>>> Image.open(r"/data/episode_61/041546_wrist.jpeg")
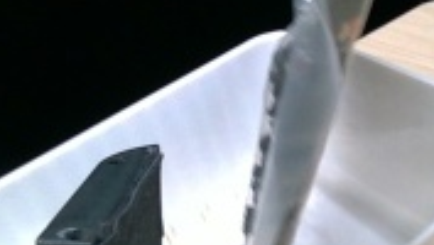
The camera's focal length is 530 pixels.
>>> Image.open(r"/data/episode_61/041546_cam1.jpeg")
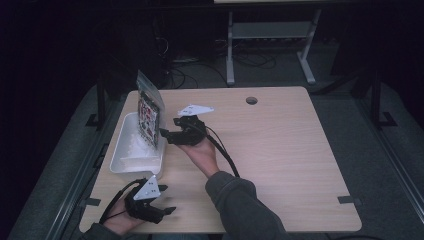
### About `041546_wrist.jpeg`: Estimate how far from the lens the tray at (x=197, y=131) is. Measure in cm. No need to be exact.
Roughly 33 cm.

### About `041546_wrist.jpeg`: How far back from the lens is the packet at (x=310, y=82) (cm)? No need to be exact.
Roughly 13 cm.

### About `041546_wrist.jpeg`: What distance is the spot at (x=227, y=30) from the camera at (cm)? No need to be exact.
Roughly 95 cm.

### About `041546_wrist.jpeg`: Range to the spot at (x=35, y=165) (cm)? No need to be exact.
Roughly 27 cm.

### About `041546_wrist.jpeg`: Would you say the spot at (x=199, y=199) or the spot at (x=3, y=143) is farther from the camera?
The spot at (x=3, y=143).

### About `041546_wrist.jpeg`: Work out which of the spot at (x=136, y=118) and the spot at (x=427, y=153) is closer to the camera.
The spot at (x=427, y=153).

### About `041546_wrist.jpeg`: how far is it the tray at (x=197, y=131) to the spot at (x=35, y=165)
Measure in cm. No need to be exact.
Roughly 10 cm.

